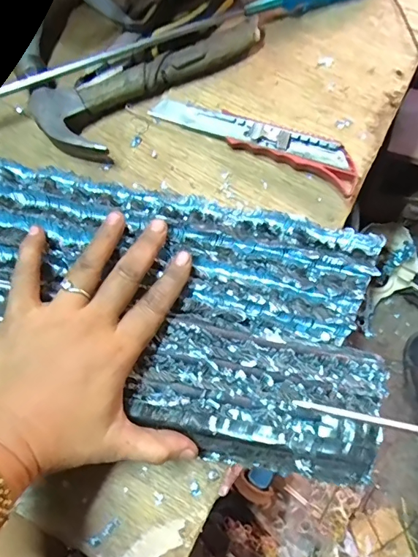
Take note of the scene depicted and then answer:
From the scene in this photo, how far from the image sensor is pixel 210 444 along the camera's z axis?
280 millimetres

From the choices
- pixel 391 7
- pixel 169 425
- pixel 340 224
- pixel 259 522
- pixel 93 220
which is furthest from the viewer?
pixel 259 522

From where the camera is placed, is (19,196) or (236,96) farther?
(236,96)

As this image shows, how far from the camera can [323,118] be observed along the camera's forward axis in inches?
14.37

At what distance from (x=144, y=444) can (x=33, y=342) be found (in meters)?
0.09

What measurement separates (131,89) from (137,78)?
0.033 ft

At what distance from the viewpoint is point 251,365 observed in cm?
28.9

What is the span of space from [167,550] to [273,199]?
0.856 feet

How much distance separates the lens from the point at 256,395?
285 mm

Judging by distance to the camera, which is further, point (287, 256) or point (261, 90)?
point (261, 90)

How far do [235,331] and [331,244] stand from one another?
0.293 ft

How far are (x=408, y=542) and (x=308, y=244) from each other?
1.664 ft

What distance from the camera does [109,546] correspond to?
281 millimetres

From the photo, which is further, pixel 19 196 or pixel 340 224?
pixel 340 224

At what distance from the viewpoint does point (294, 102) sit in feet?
1.21

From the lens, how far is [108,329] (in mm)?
255

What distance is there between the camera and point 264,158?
1.165 ft

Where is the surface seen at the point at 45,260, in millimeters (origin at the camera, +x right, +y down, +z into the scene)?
(-107, -12, 283)

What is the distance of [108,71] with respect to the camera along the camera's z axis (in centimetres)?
35.7

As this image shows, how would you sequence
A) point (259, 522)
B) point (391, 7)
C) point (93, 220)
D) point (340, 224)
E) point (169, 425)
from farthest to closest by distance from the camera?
point (259, 522)
point (391, 7)
point (340, 224)
point (93, 220)
point (169, 425)

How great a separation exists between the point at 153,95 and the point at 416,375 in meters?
0.50

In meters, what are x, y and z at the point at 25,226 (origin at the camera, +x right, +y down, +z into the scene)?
(-0.123, -0.035, 0.289)

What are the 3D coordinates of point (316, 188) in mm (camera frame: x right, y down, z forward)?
(87, -73, 349)
